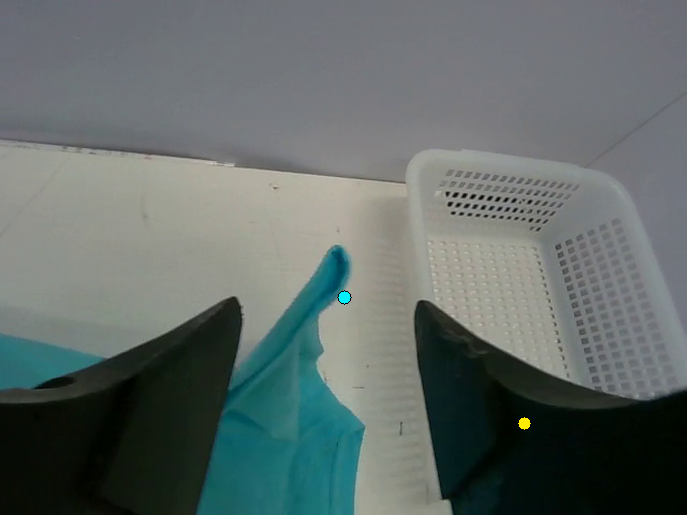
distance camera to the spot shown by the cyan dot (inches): 17
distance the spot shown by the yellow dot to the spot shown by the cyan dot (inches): 14
